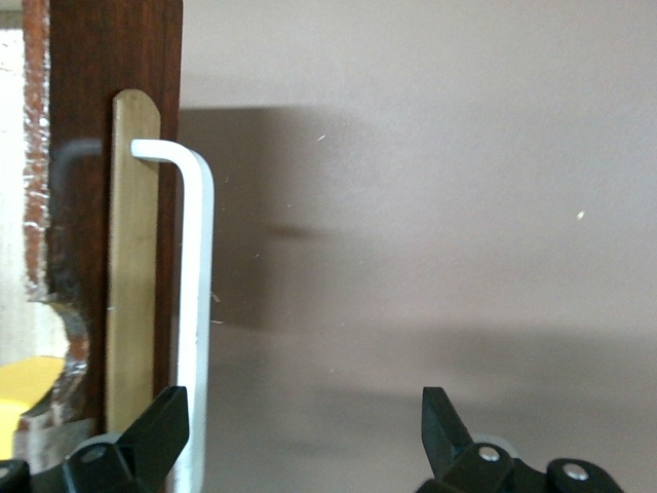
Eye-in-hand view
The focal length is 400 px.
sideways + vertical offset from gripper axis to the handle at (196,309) Left by 4.2 cm and up by 4.0 cm
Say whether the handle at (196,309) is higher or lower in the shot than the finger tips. Higher
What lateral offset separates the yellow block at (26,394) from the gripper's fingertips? Left by 11.8 cm
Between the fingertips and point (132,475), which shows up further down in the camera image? Point (132,475)
